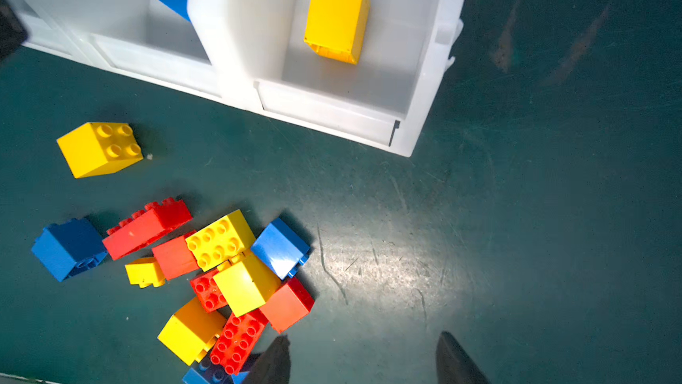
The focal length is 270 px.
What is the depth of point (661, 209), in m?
0.194
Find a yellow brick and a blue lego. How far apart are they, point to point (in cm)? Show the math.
Yellow brick: pixel (101, 149), depth ≈ 21.6 cm
Blue lego: pixel (280, 248), depth ≈ 22.6 cm
Offset across the image ≈ 16.3 cm
Depth offset = 22.6 - 21.6 = 1.0 cm
Distance = √(offset across the image² + depth offset²) = √(16.3² + 1.0²) = 16.3 cm
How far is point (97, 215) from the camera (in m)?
0.263
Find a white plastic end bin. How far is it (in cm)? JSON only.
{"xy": [98, 22], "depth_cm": 18.6}
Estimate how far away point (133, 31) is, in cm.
21.1
